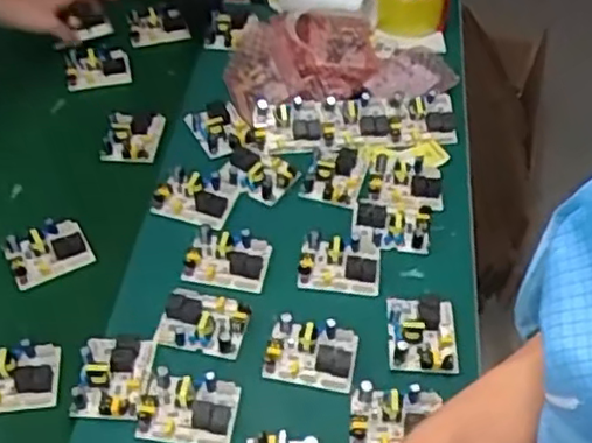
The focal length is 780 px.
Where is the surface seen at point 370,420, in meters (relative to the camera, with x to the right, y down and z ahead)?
(0.065, 0.173, 0.681)

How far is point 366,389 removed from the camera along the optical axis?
69.5cm

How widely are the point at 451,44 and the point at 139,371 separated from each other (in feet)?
2.248

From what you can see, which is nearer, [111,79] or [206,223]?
[206,223]

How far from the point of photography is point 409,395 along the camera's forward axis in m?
0.698

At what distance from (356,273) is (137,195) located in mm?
310

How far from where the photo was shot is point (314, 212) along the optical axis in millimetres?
866

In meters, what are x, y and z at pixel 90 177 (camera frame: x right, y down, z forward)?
(-0.256, -0.055, 0.968)

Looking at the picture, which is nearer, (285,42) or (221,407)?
(221,407)

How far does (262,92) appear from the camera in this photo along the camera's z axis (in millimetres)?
983

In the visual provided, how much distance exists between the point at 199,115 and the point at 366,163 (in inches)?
8.51

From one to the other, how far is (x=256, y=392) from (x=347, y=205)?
0.264 m

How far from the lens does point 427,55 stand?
1.067 m

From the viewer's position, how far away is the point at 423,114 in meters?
0.968

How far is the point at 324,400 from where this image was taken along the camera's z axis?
0.696 meters

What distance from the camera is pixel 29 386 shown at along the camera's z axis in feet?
2.333

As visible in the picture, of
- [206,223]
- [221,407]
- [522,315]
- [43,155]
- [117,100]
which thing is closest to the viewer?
[522,315]

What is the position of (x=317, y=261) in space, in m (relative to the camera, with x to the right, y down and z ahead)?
(0.022, 0.041, 0.801)

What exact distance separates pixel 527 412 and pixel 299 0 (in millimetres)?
833

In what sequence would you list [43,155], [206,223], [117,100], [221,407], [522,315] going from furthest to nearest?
[117,100], [43,155], [206,223], [221,407], [522,315]

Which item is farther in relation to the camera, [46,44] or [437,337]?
[46,44]

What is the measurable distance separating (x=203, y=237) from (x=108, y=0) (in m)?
0.532

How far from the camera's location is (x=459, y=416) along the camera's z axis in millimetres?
367
